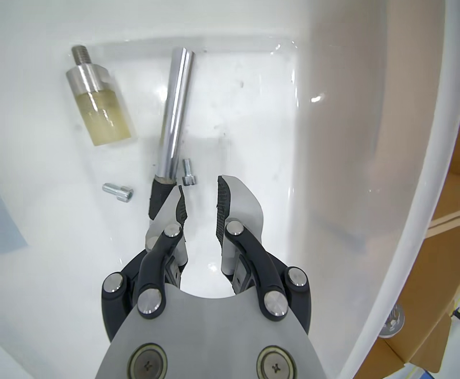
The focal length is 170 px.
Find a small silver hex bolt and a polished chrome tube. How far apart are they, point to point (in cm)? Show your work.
Small silver hex bolt: pixel (189, 173), depth: about 14.7 cm
Polished chrome tube: pixel (175, 114), depth: about 12.8 cm
Offset in the image plane: about 4.3 cm
Depth offset = 14.7 - 12.8 = 1.9 cm
Distance = sqrt(offset in the image plane^2 + depth offset^2) = sqrt(4.3^2 + 1.9^2) = 4.7 cm
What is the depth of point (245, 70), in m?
0.13
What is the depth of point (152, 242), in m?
0.08
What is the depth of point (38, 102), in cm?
11.1
